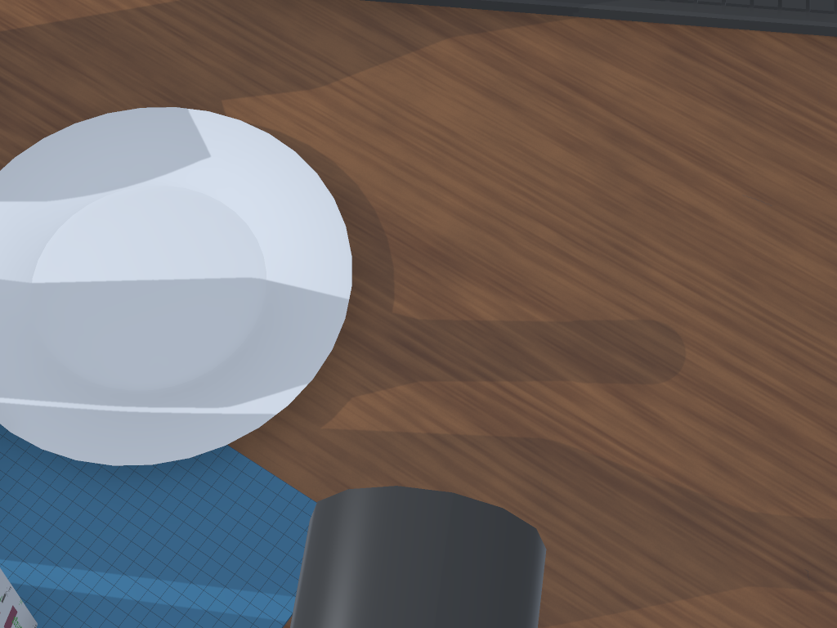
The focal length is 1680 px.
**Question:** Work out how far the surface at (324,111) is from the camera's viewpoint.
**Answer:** 44.5 inches

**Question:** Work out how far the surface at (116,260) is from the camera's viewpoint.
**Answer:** 42.1 inches

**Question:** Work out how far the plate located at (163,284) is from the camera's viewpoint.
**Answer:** 41.8 inches

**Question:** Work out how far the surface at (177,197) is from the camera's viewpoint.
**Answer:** 43.0 inches

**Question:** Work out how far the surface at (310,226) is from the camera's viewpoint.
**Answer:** 42.1 inches

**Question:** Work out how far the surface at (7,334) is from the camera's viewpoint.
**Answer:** 40.9 inches

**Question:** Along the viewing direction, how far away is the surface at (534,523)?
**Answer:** 38.9 inches

